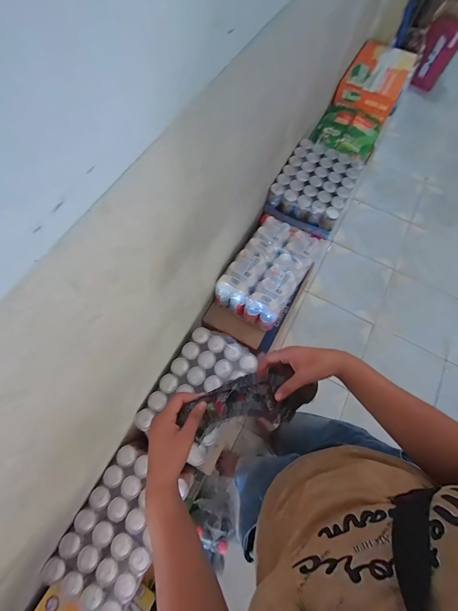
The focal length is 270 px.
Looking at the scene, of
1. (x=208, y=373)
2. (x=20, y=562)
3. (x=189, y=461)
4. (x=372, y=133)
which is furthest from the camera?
(x=372, y=133)

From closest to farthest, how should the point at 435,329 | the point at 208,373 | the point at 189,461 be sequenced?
the point at 189,461
the point at 208,373
the point at 435,329

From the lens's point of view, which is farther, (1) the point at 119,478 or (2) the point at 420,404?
(1) the point at 119,478

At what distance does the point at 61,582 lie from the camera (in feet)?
2.232

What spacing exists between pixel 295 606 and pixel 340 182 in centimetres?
109.2

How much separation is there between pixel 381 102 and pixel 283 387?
4.595 feet

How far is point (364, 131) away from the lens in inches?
48.03

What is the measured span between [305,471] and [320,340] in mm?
1270

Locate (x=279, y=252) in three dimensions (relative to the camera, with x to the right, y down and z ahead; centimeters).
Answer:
(17.0, -17.6, 89.9)

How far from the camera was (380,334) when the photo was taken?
147.2 centimetres

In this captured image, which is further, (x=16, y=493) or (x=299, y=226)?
(x=299, y=226)

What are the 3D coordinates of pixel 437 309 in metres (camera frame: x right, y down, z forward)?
(1.204, 0.023, 1.555)

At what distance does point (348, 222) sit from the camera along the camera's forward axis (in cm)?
181.9

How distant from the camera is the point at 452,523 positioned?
198 millimetres

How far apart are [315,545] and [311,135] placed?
4.488ft

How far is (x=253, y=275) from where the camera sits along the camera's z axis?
891mm

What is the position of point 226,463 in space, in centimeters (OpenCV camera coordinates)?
(-1.2, 69.7, 118.7)

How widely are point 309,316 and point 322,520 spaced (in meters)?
1.367

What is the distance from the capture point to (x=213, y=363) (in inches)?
32.89

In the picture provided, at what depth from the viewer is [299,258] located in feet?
2.946

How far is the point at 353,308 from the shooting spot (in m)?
1.664

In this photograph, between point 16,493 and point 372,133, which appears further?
point 372,133

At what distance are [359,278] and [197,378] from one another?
1.248 meters
